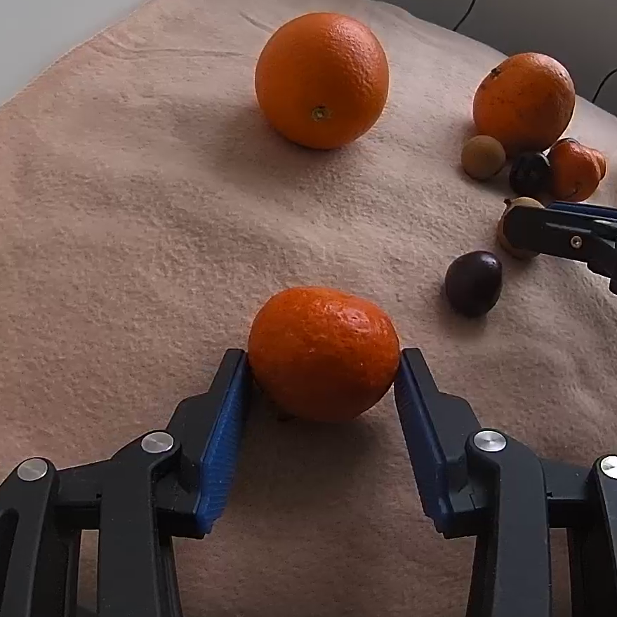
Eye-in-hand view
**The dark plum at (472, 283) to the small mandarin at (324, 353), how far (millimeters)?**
77 millimeters.

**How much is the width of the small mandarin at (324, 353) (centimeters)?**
3.9 centimeters.

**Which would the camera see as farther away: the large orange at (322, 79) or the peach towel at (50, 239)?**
The large orange.

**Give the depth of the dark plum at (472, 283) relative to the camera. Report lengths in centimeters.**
15.2 centimeters.

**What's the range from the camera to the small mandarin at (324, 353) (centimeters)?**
9.8 centimeters.

